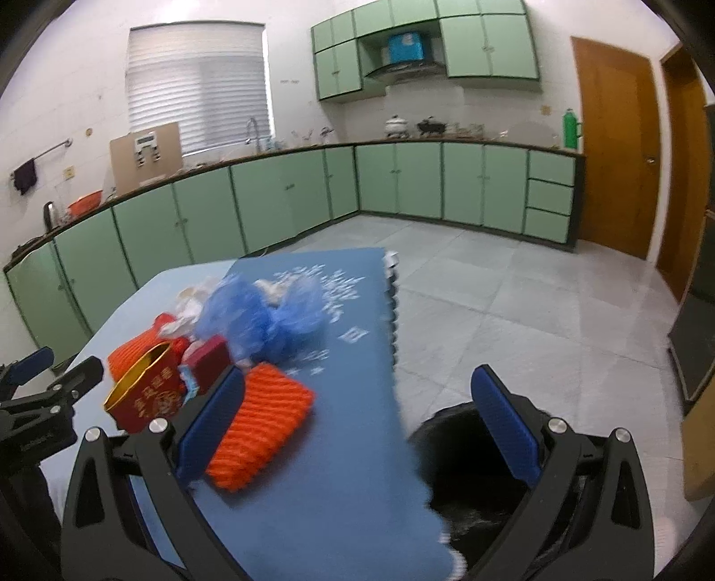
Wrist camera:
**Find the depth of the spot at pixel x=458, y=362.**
0.92 m

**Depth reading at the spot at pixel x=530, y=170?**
1.58 m

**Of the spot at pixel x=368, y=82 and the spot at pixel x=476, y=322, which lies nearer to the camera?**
the spot at pixel x=476, y=322

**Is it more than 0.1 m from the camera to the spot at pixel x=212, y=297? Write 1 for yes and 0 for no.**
1

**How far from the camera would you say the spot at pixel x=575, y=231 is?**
1.53 m

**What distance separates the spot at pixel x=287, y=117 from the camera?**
2.32 m

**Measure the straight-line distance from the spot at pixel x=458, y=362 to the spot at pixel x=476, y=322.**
0.27 m

